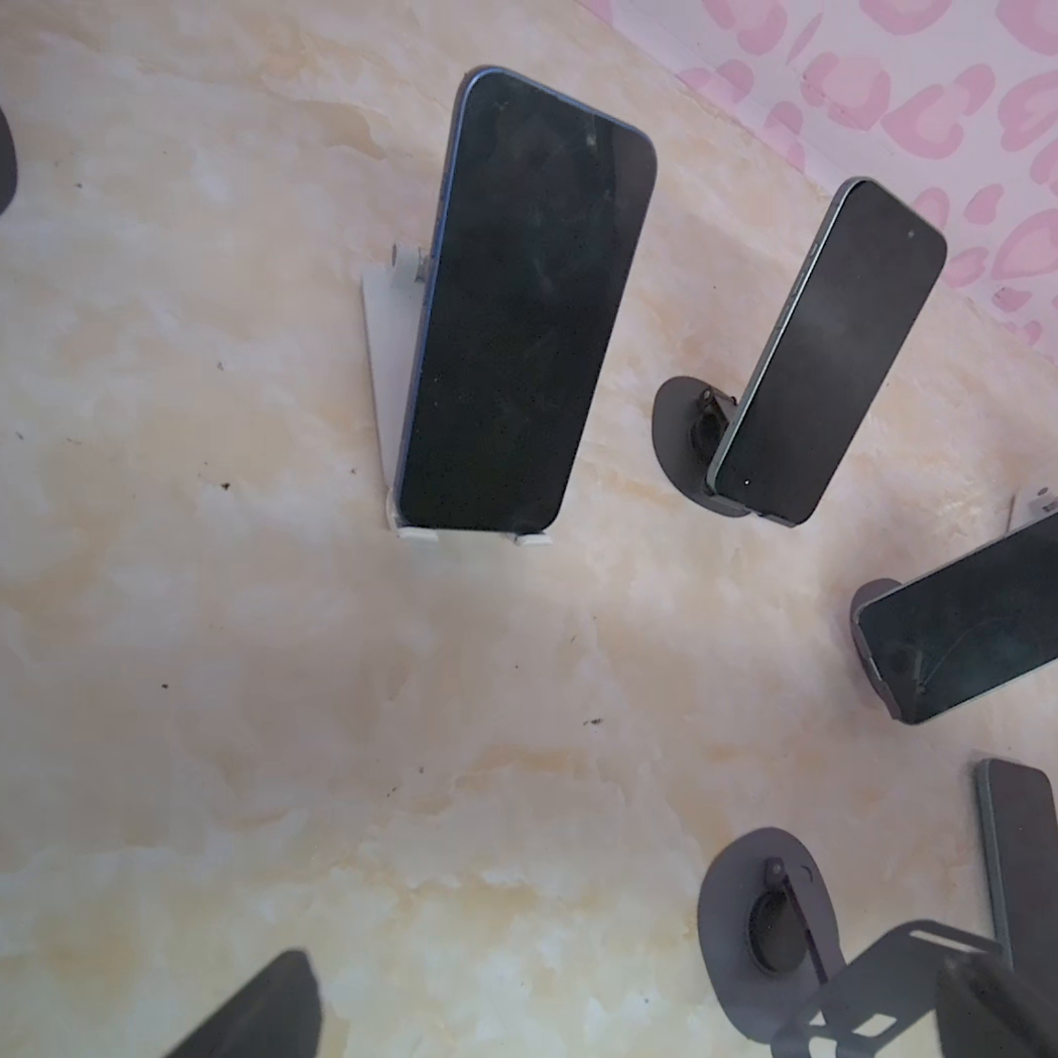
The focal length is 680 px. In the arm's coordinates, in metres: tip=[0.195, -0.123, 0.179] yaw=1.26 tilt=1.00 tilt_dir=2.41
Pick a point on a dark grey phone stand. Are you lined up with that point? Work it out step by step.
Dark grey phone stand: at (878, 1002)
Going straight down, the gripper lands at: (347, 957)
Offset right in the picture: about 0.185 m
Offset up in the picture: about -0.018 m
Picture right, in the arm's axes = (cos(yaw), sin(yaw)) = (cos(1.26), sin(1.26)) = (0.306, 0.952)
Picture up, in the arm's axes = (-sin(yaw), cos(yaw)) = (-0.952, 0.306)
Move = offset right * picture right + offset up * picture up = 0.185 * (0.306, 0.952) + (-0.018) * (-0.952, 0.306) = (0.074, 0.171) m
New position = tip + move = (0.195, -0.123) + (0.074, 0.171) = (0.269, 0.048) m
Distance to move = sqrt(0.074^2 + 0.171^2) = 0.186 m
Lined up (within 0.02 m)? 0.186 >= 0.02, so no
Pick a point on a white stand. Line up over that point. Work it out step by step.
White stand: at (394, 283)
Going straight down, the gripper lands at: (347, 957)
Offset right in the picture: about -0.022 m (as if seen from straight overhead; perspective puts the point's pixel right of the landing spot)
Offset up in the picture: about 0.260 m
Picture right, in the arm's axes = (cos(yaw), sin(yaw)) = (cos(1.26), sin(1.26)) = (0.306, 0.952)
Picture up, in the arm's axes = (-sin(yaw), cos(yaw)) = (-0.952, 0.306)
Move = offset right * picture right + offset up * picture up = -0.022 * (0.306, 0.952) + 0.260 * (-0.952, 0.306) = (-0.254, 0.059) m
New position = tip + move = (0.195, -0.123) + (-0.254, 0.059) = (-0.059, -0.064) m
Distance to move = sqrt((-0.254)^2 + 0.059^2) = 0.261 m
Already lined up (within 0.02 m)? 0.261 >= 0.02, so no
